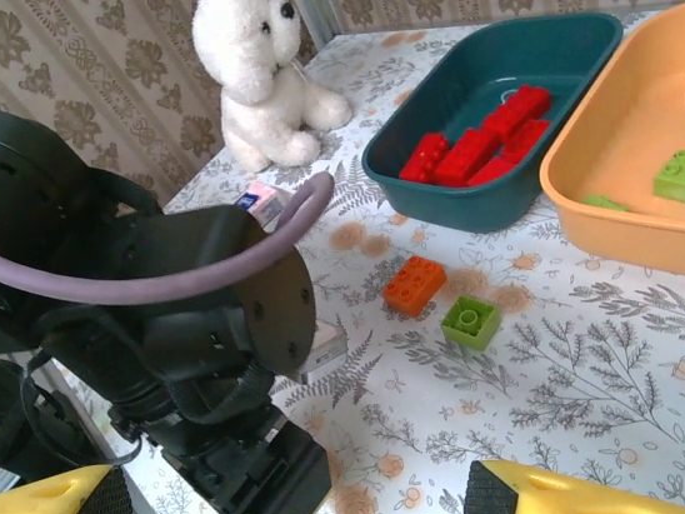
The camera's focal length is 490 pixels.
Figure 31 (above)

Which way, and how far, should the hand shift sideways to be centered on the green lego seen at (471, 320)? 13.8 centimeters to the right
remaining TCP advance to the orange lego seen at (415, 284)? 30.6 centimeters
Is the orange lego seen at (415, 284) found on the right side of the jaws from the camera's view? yes
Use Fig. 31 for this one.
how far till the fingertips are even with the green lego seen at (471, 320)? 26.1 centimeters
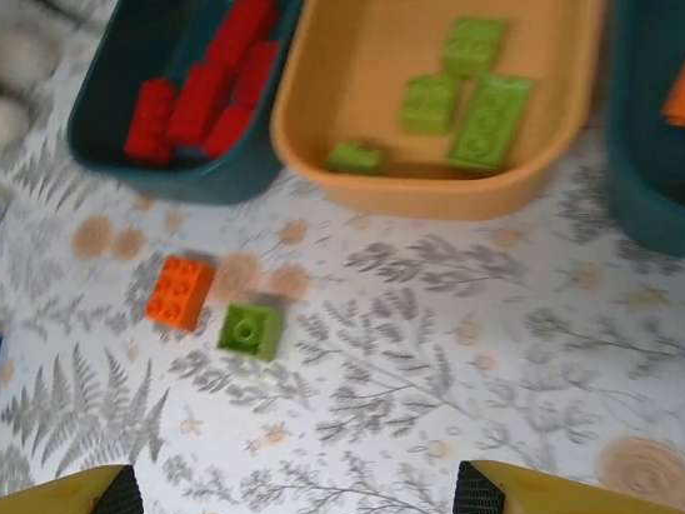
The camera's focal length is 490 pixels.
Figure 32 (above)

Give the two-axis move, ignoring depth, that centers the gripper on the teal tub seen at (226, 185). 4.3 centimeters to the left, 0.3 centimeters up
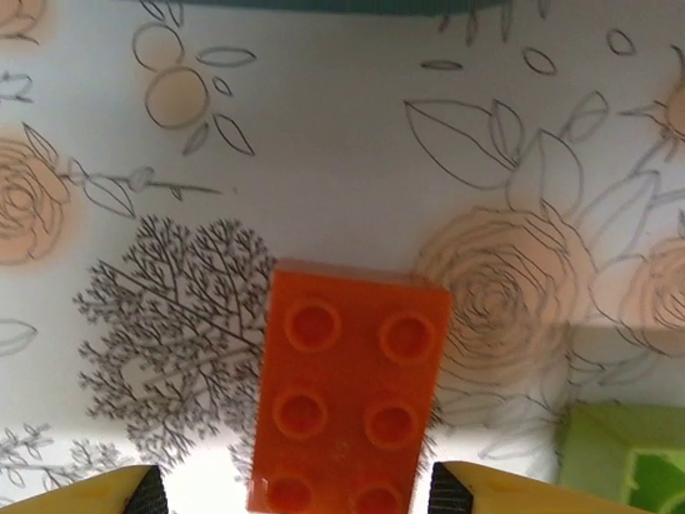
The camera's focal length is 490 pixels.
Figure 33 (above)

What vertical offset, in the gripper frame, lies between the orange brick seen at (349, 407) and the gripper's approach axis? 1.7 centimeters up
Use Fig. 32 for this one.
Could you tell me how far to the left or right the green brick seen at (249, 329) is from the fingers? 2.7 centimeters to the left
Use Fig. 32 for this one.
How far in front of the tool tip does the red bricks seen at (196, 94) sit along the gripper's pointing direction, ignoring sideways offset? 34.5 centimeters
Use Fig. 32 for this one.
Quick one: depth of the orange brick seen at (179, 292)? 33.5 centimeters
